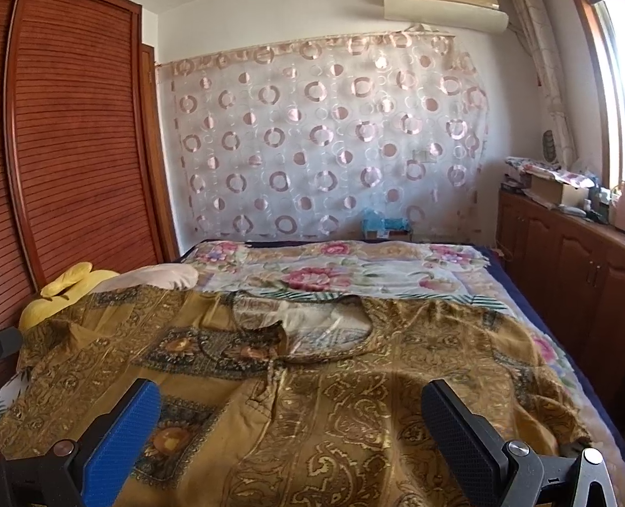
Tell me the distance from the viewpoint to the spot at (284, 76). About 6.3 feet
Along the viewing direction, how far away is the spot at (446, 65)? About 5.7 feet
3 feet — is the spot at (170, 257) closer than that to the camera? Yes or no? No
Could you tell me how far apart the spot at (234, 195) and the spot at (446, 65) really are? About 5.9 feet
Where along the depth axis is the spot at (234, 195), counting from the camera? About 7.3 feet
Estimate how far from the lens the spot at (497, 196) is. About 6.4 feet
